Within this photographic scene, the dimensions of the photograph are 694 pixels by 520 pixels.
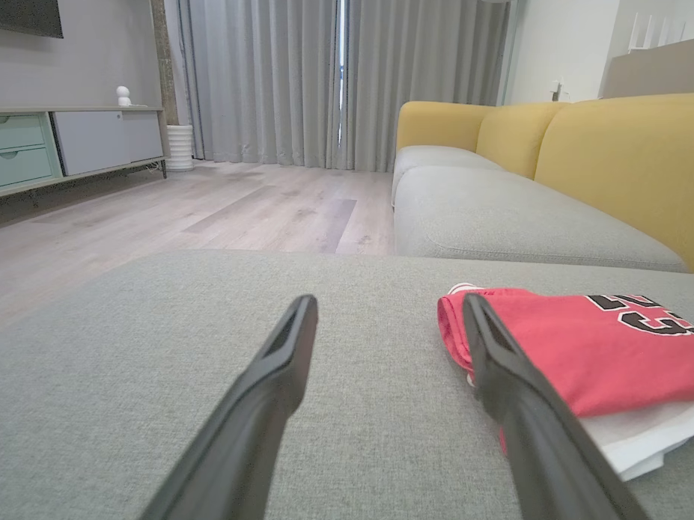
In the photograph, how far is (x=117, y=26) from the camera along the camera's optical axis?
276.1 centimetres

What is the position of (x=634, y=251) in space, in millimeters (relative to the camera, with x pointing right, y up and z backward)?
(557, 18, -645)

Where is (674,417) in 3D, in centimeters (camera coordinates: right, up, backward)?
(20.0, -9.7, -19.4)

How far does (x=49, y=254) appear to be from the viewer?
1.450m

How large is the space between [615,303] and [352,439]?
25.2 centimetres

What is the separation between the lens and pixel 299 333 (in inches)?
3.47

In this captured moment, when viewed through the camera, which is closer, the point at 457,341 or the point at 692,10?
the point at 457,341

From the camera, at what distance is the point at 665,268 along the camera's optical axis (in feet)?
2.076

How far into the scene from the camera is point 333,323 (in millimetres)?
320

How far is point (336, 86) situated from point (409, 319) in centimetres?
364.6

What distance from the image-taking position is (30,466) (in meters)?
0.204

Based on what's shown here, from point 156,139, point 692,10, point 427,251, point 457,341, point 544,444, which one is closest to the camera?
point 544,444

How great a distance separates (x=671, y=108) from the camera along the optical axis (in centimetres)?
81.5

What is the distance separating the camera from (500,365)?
73 millimetres

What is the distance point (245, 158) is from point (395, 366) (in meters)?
3.934

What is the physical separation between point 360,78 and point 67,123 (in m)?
2.373

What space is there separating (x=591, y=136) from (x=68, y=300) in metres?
1.395

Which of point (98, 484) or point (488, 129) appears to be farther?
point (488, 129)

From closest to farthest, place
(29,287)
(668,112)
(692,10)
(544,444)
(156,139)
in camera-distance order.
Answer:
1. (544,444)
2. (668,112)
3. (29,287)
4. (692,10)
5. (156,139)

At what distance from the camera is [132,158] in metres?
2.498

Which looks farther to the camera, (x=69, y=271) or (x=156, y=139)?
(x=156, y=139)

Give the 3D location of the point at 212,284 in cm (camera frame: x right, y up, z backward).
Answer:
(-14.1, -2.6, -40.2)

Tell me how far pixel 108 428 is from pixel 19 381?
0.320 feet
